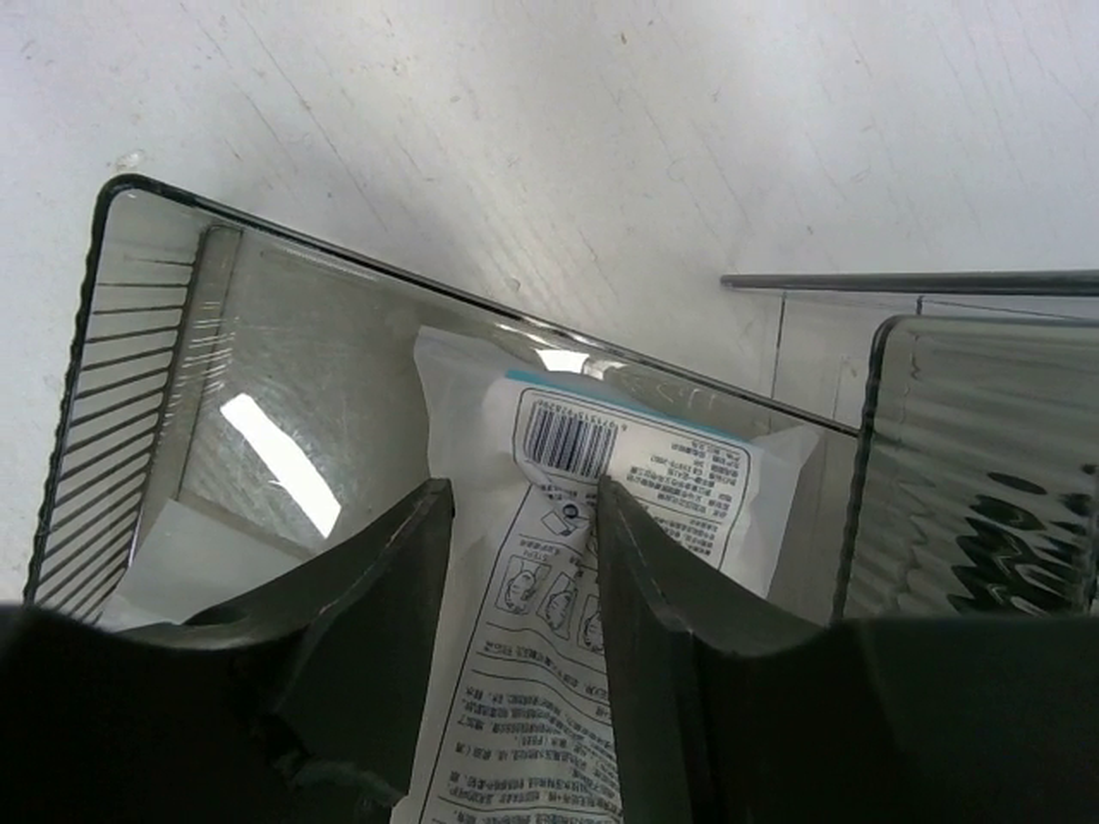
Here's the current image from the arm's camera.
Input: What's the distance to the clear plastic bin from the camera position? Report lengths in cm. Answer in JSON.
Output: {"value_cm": 16.1}
